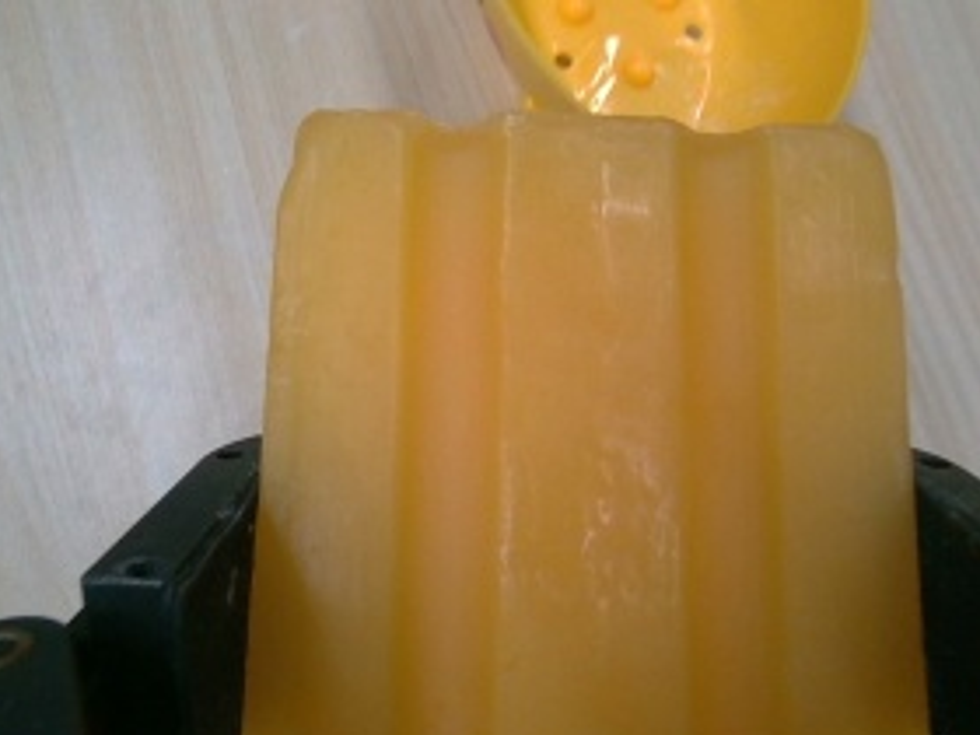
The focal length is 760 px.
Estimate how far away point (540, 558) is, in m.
0.073
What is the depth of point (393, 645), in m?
0.074
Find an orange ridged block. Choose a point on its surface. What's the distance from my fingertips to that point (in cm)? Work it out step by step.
Where the fingertips would meet: pixel (552, 463), depth ≈ 11.2 cm
Orange ridged block: pixel (589, 631), depth ≈ 7.3 cm
Forward = object depth - fingertip depth = 7.3 - 11.2 = -3.9 cm
Right of the fingertips ≈ 0.0 cm
Down from the fingertips ≈ 1.4 cm
Total distance = sqrt(forward^2 + right^2 + down^2) = sqrt((-3.9)^2 + 0.0^2 + 1.4^2) = 4.1 cm
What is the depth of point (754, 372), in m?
0.078
